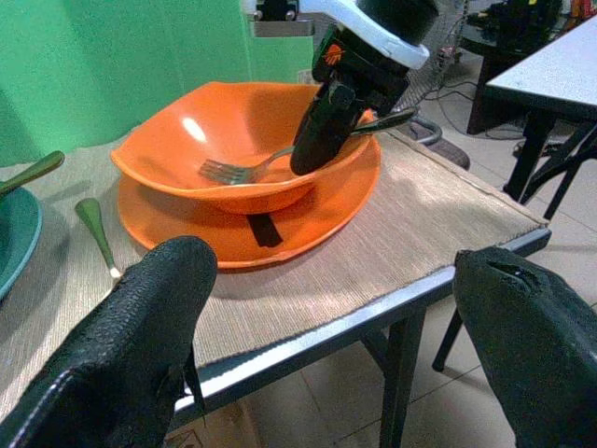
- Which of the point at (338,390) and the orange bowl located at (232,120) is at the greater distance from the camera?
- The point at (338,390).
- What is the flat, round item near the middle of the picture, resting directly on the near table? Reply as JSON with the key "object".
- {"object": "plate"}
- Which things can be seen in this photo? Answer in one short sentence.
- There is an orange bowl with a fork in it, an orange plate, green-handled utensils, part of a teal dish, a cloth-covered table, another table and black gripper fingers.
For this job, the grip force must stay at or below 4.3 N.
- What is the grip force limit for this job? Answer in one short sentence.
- The grip force limit is 4.3 N.
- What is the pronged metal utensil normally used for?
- Picking up food to eat
